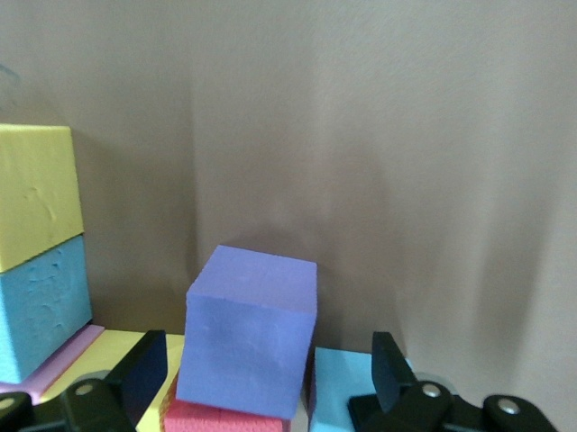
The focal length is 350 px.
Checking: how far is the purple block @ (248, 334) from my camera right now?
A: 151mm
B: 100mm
A
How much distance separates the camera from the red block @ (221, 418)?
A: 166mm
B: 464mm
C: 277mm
A
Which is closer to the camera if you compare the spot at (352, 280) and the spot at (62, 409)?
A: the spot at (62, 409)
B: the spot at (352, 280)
A
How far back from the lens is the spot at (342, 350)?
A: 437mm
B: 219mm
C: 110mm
B
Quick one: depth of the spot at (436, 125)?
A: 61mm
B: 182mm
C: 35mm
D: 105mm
B
